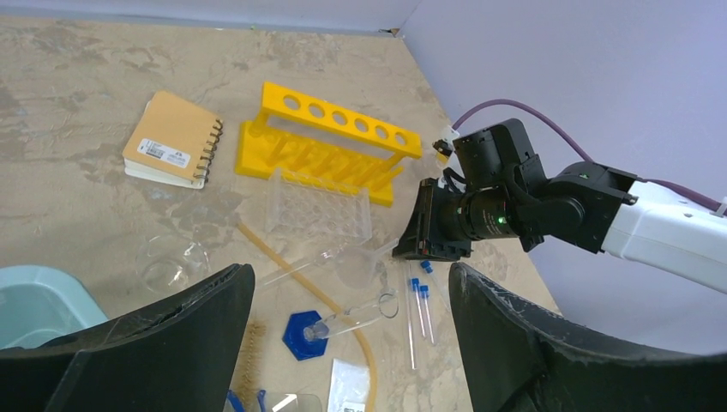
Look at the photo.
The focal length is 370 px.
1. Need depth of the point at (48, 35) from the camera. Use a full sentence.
Along the camera's viewing axis, the point at (48, 35) is 40.6 centimeters out.
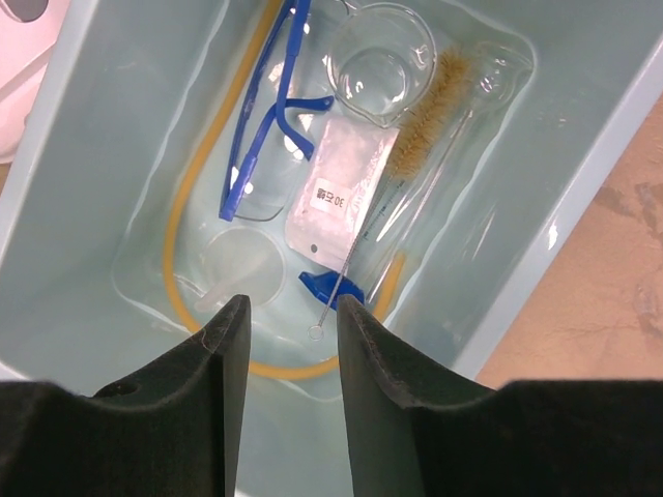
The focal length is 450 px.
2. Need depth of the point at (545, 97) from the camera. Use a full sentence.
Along the camera's viewing axis, the point at (545, 97) is 22.9 centimeters out.
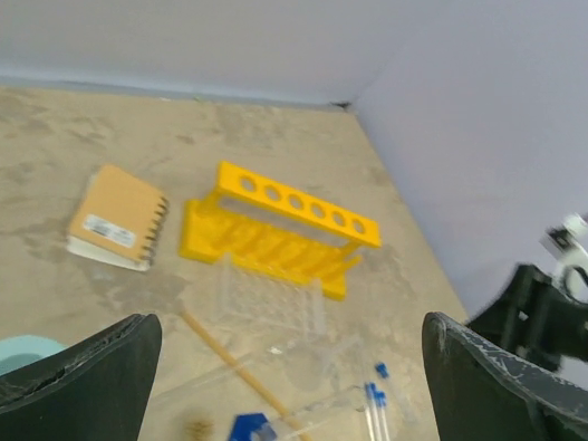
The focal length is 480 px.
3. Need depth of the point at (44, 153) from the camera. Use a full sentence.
Along the camera's viewing axis, the point at (44, 153) is 52.2 centimeters out.
